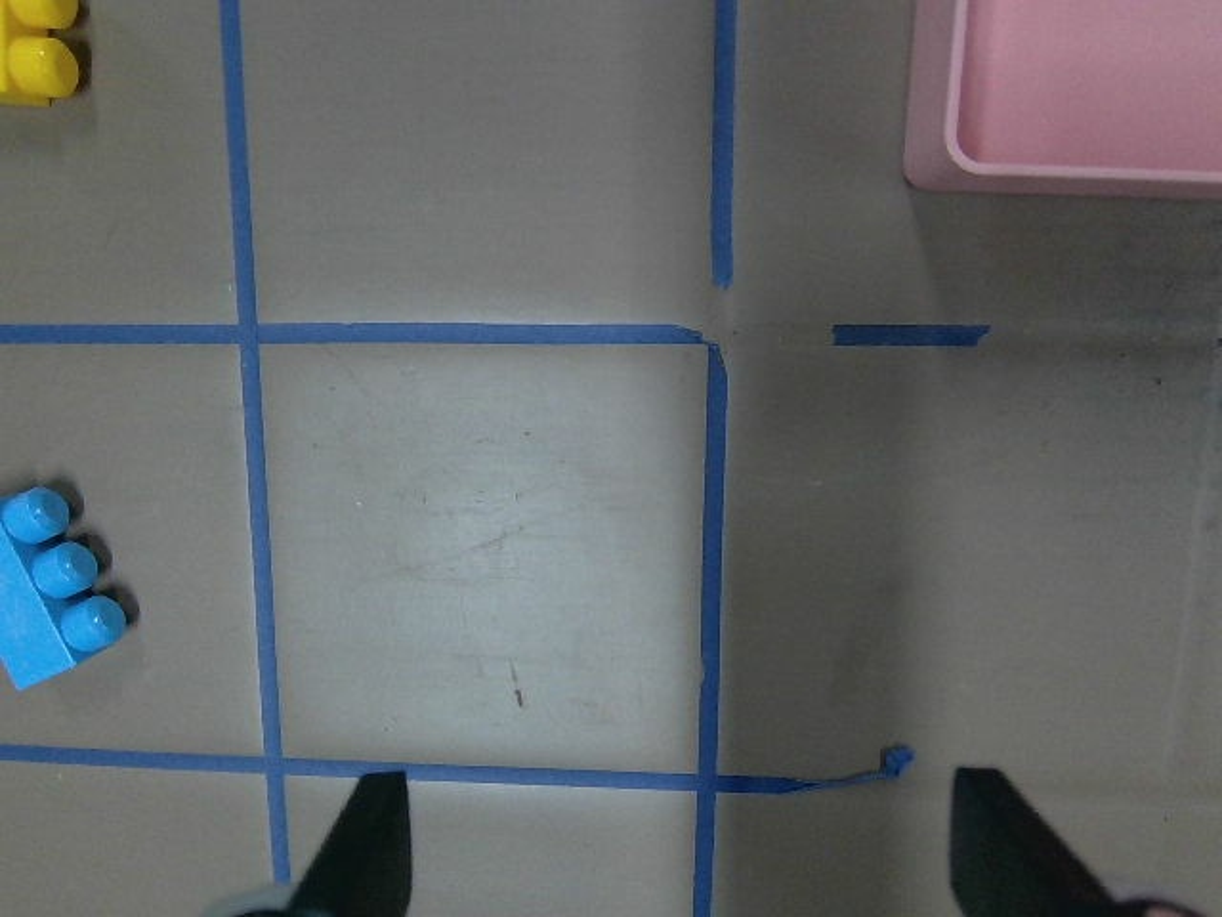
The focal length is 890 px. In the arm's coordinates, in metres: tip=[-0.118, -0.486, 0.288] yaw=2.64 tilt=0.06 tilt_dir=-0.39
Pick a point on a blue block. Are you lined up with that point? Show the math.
Blue block: at (58, 625)
Spot straight below the gripper: (681, 504)
Gap right in the image ≈ -0.322 m
Gap up in the image ≈ -0.057 m
Image right, in the arm's axes = (cos(yaw), sin(yaw)) = (cos(2.64), sin(2.64)) = (-0.877, 0.481)
Image up, in the arm's axes = (-sin(yaw), cos(yaw)) = (-0.481, -0.877)
Move = gap right * image right + gap up * image up = -0.322 * (-0.877, 0.481) + (-0.057) * (-0.481, -0.877) = (0.310, -0.105) m
New position = tip + move = (-0.118, -0.486) + (0.310, -0.105) = (0.192, -0.591) m
Length of the move = sqrt(0.310^2 + (-0.105)^2) = 0.327 m
Lined up (within 0.02 m)? 0.327 >= 0.02, so no
